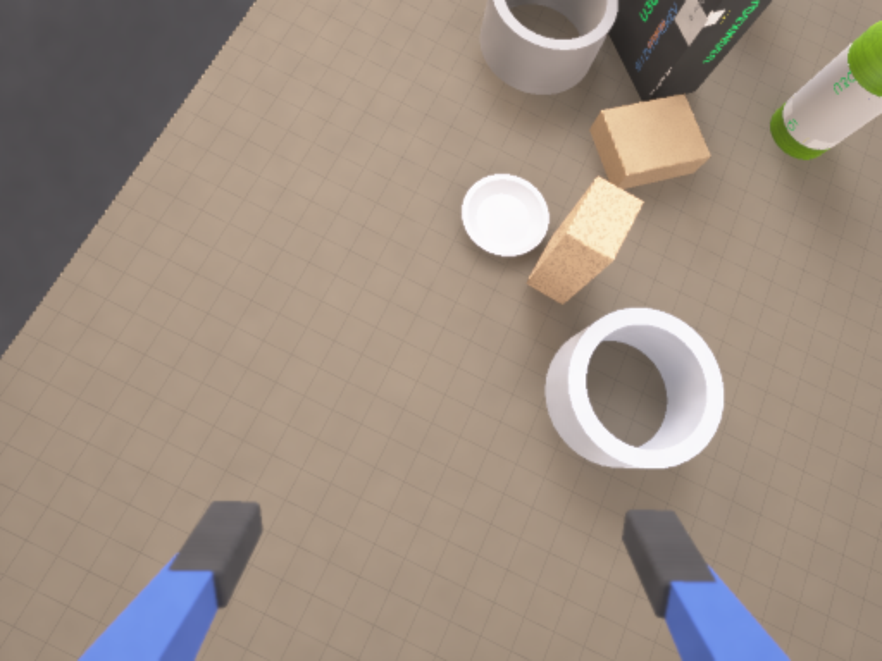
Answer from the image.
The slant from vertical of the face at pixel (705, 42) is 0°.
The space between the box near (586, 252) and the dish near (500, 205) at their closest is 0.006 meters.
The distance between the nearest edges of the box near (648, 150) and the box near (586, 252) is 0.057 meters.
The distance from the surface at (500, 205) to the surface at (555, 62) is 0.108 meters.
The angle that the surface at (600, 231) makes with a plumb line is 90°.
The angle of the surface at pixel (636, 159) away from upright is 90°.
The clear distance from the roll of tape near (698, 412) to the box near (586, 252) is 0.023 meters.
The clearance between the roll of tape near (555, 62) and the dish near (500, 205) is 0.079 meters.
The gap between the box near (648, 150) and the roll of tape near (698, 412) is 0.104 meters.
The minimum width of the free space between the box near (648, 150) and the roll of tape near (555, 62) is 0.037 meters.
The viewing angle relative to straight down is 15°.
